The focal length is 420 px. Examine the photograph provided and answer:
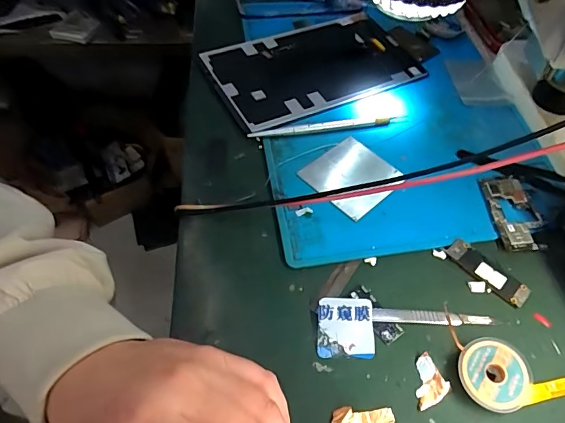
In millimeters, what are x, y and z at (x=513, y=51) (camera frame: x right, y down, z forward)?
(231, -159, 411)

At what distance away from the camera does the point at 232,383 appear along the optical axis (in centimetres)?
21.6

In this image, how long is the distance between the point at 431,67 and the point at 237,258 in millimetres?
291

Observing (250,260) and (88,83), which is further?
(88,83)

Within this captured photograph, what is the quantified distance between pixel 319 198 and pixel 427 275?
0.321ft

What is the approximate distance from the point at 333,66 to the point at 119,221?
38.66 inches

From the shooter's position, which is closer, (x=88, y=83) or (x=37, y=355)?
(x=37, y=355)

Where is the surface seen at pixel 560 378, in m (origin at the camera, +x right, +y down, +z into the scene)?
(0.180, 0.109, 0.244)

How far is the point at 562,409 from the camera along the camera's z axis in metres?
0.233

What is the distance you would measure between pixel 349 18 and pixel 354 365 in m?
0.389

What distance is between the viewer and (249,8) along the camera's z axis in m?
0.503

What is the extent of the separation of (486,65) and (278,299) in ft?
1.140

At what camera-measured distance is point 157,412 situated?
7.41 inches

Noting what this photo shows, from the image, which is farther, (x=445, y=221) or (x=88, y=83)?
(x=88, y=83)

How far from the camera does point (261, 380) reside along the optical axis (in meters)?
0.228

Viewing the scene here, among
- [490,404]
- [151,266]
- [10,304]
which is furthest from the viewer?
[151,266]

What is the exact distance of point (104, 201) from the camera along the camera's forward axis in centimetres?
122.4

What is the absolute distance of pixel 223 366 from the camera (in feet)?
0.742

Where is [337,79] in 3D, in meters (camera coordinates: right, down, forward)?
(0.056, -0.126, 0.421)

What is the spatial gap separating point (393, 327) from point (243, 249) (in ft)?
0.394

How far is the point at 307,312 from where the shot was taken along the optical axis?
28.2 centimetres

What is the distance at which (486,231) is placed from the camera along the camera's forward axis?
0.314m

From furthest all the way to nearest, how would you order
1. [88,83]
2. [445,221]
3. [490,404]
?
[88,83], [445,221], [490,404]
